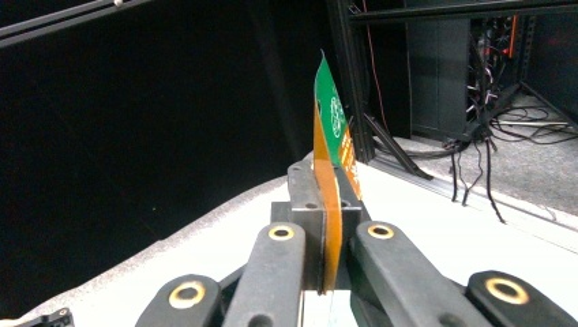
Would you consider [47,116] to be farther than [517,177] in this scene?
No

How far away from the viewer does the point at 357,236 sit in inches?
2.80

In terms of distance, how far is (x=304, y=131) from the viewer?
59.17 inches

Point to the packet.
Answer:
(330, 130)

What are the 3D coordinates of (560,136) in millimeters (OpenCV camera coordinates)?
(1281, -124, 1383)

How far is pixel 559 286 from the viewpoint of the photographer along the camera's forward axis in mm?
289

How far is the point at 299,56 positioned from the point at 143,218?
3.158ft

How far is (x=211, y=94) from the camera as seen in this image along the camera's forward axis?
1.174m

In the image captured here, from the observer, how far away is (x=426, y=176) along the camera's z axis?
1.391 m

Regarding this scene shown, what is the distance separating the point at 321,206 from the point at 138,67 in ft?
3.611

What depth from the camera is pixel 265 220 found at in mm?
456

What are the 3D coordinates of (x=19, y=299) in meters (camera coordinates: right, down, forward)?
(-0.960, 0.486, 1.055)

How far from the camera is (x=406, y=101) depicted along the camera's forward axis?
4.115ft

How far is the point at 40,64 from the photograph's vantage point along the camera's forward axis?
852mm

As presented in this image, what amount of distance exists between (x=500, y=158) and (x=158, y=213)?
1552 mm

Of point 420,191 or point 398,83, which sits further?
point 398,83

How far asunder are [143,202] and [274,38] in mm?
856

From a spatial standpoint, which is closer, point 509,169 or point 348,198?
point 348,198
